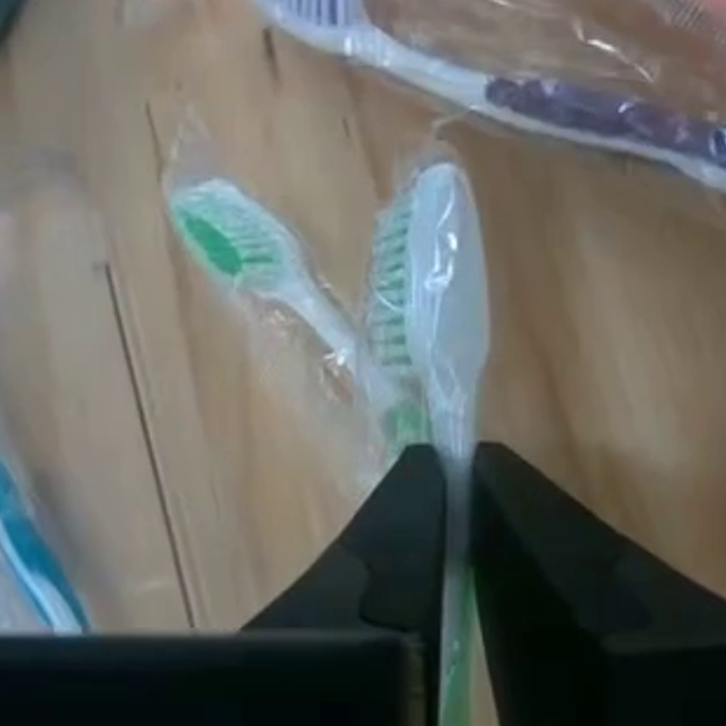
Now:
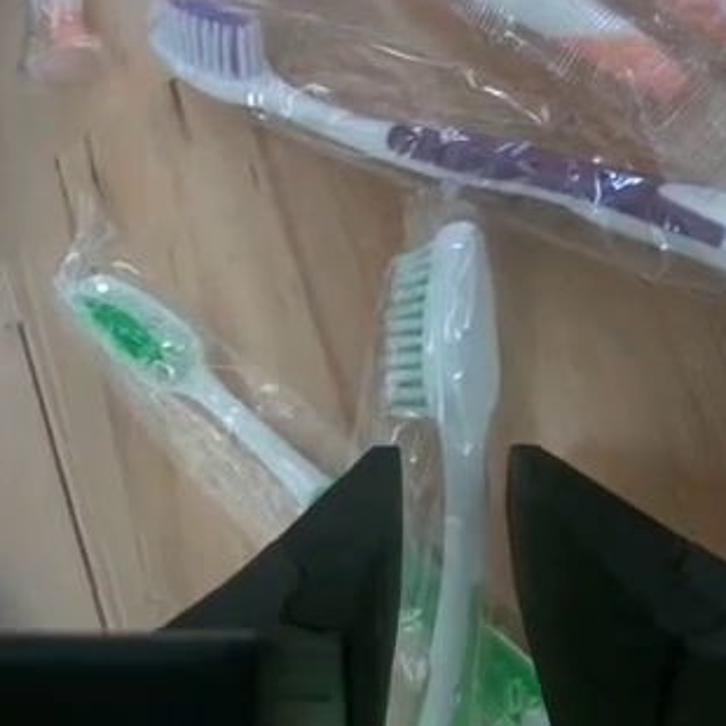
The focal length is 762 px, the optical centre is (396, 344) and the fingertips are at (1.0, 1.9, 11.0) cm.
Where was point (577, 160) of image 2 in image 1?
[689, 117]
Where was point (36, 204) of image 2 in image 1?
[125, 148]
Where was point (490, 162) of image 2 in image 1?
[595, 118]
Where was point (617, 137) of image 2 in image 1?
out of view
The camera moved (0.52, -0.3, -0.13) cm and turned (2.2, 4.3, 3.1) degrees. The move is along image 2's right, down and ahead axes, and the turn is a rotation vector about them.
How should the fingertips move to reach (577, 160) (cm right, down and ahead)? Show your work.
Match in image 1: (689, 117)
Lens distortion: small
With the camera's turn undone = (689, 117) rotated by (-2.2, -4.3, -3.1) degrees = (611, 140)
Shift in x = 611 - 577 = 34 px
Pixels from centre = 611 - 396 = 215 px
Depth = (focal length * move right - pixels from centre * move ahead) / shift = (762 * 0.52 - 215 * (-0.13)) / 34 = (396.24 - (-27.95)) / 34 = 424.19 / 34 = 12.5 cm
Right of the camera = (x - centre x) * depth / focal length = (577 - 396) * 12.5 / 762 = 3.0 cm
Down from the camera = (y - centre y) * depth / focal length = (160 - 344) * 12.5 / 762 = -3.0 cm
From the fingertips = (right, down, depth) - fingertips = (3.0, -3.0, 12.5) - (1.0, 1.9, 11.0) = (2.0, -4.9, 1.5) cm
If I closed now, would that point be between the fingertips? no
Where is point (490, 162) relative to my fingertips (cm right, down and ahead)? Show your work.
Match in image 1: (595, 118)
Lens distortion: small
With the camera's turn undone = (595, 118) rotated by (-2.2, -4.3, -3.1) degrees = (522, 144)
Shift in x = 522 - 490 = 32 px
Pixels from centre = 522 - 396 = 126 px
Depth = (focal length * move right - pixels from centre * move ahead) / shift = (762 * 0.52 - 126 * (-0.13)) / 32 = (396.24 - (-16.38)) / 32 = 412.62 / 32 = 12.9 cm
Right of the camera = (x - centre x) * depth / focal length = (490 - 396) * 12.9 / 762 = 1.6 cm
Down from the camera = (y - centre y) * depth / focal length = (162 - 344) * 12.9 / 762 = -3.1 cm
From the fingertips = (right, down, depth) - fingertips = (1.6, -3.1, 12.9) - (1.0, 1.9, 11.0) = (0.6, -5.0, 1.9) cm
If I closed now, would that point be between the fingertips? no
